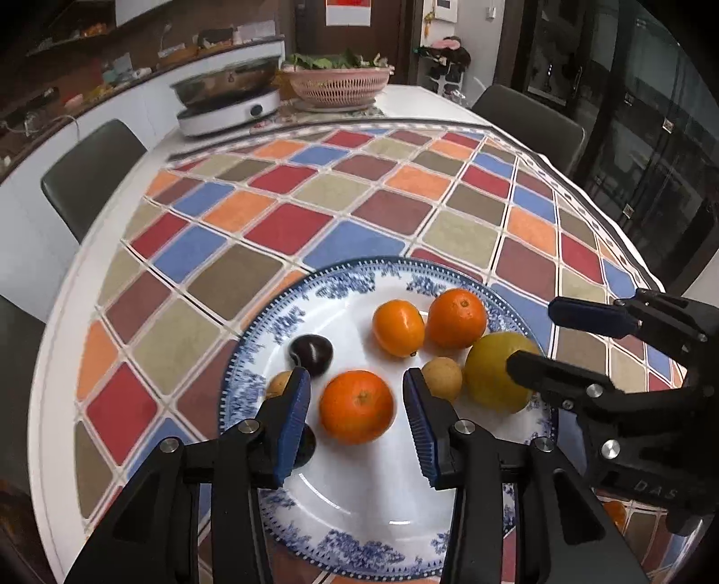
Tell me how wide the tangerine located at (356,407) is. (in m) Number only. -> 0.036
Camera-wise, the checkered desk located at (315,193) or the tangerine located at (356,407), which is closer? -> tangerine
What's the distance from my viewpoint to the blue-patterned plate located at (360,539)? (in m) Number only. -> 0.106
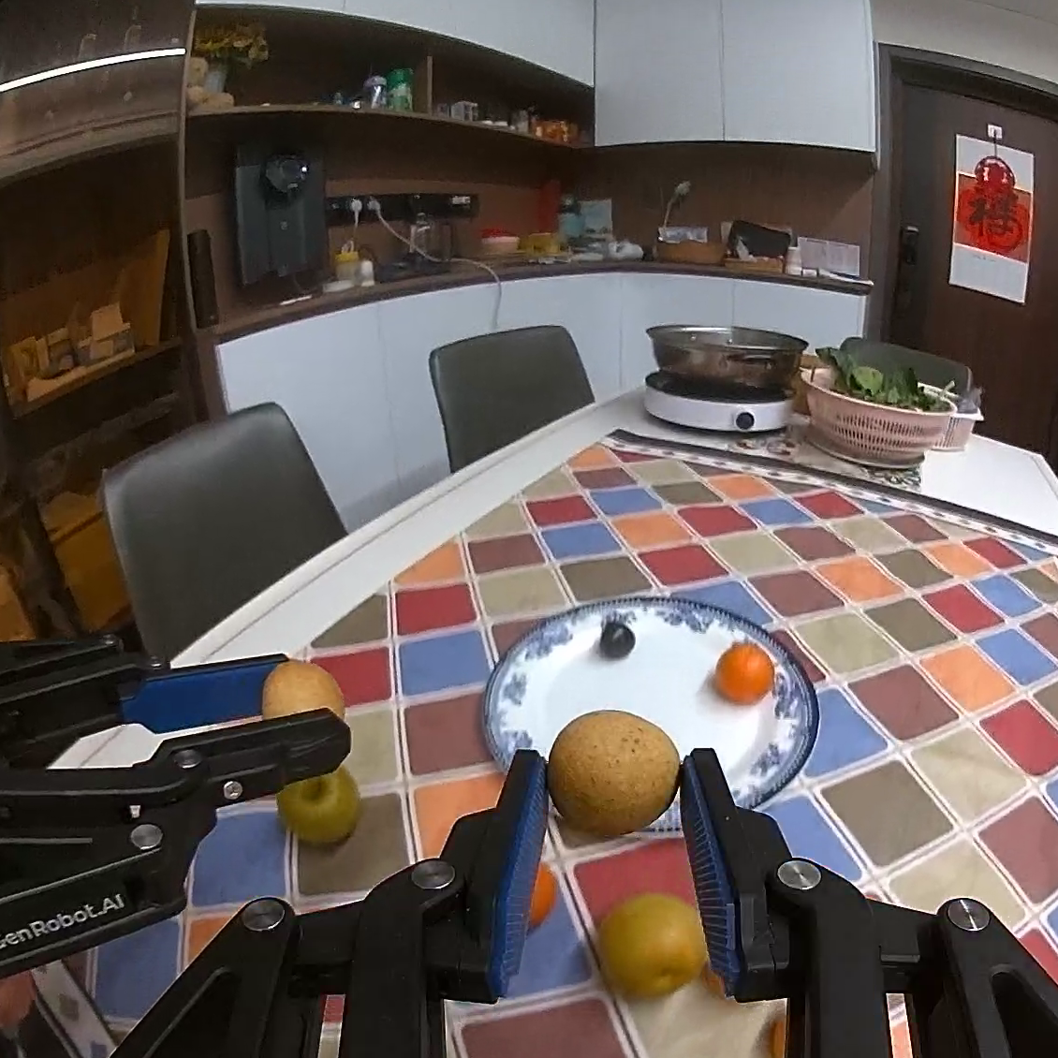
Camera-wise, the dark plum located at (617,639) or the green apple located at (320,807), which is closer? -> green apple
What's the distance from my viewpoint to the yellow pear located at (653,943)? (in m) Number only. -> 0.205
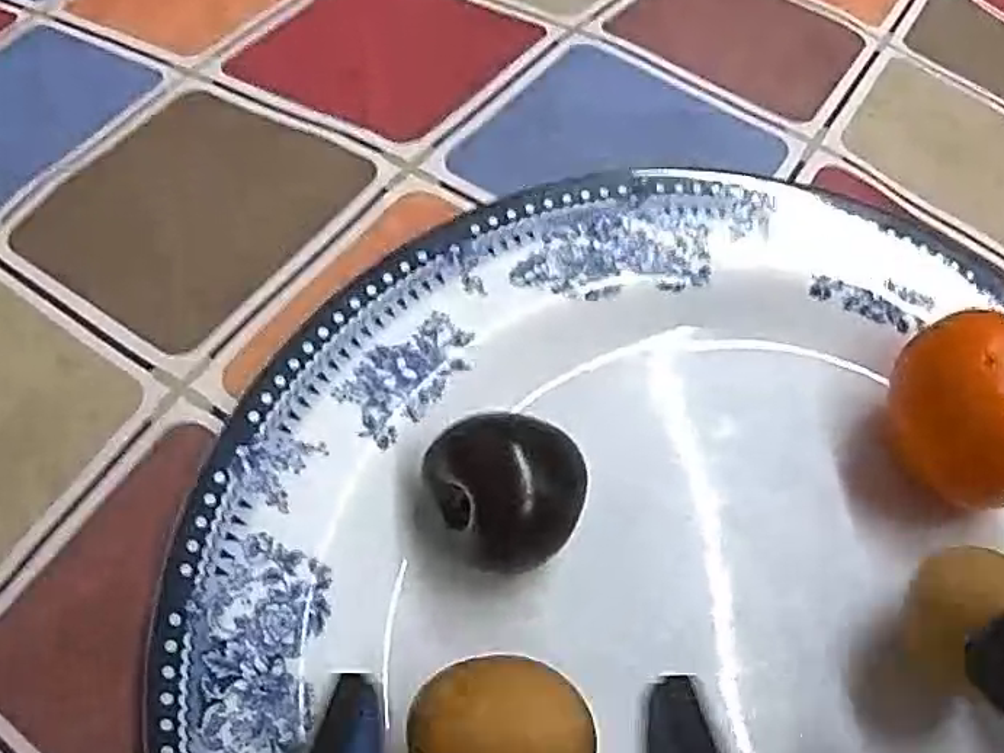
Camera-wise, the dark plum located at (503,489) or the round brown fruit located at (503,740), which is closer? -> round brown fruit
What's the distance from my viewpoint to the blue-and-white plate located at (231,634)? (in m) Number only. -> 0.137
